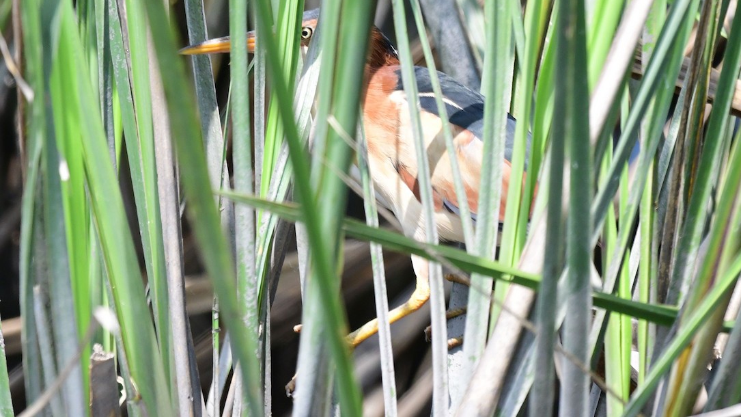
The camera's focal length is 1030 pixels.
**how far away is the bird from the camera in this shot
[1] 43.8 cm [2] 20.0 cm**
[1] 43.8 cm

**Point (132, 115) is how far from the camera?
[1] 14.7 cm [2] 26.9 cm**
[2] 26.9 cm

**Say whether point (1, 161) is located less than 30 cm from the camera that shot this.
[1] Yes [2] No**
[2] No

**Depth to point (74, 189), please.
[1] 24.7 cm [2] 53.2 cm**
[1] 24.7 cm

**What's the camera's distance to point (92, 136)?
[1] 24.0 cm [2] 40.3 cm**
[1] 24.0 cm

